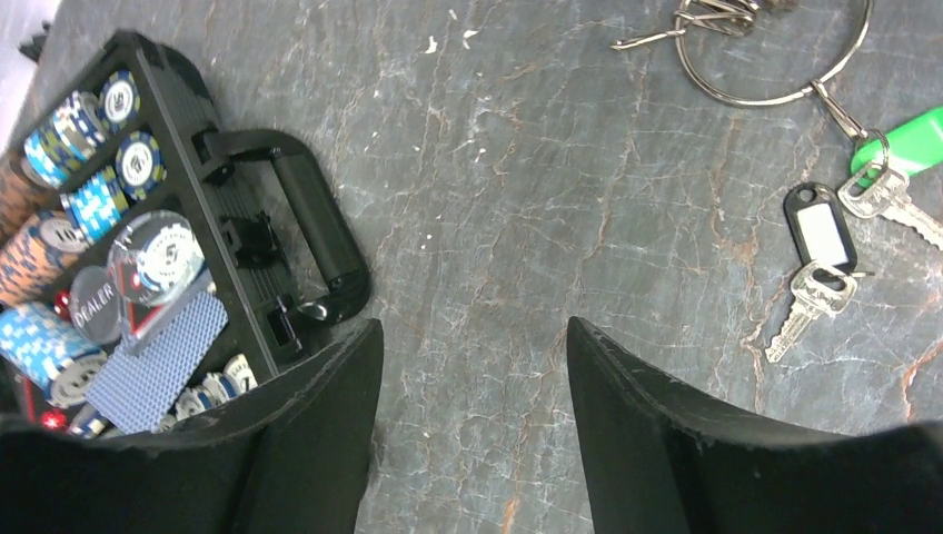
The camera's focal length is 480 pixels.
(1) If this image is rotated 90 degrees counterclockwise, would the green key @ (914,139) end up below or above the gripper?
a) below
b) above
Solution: b
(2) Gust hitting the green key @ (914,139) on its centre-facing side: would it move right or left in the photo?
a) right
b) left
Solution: a
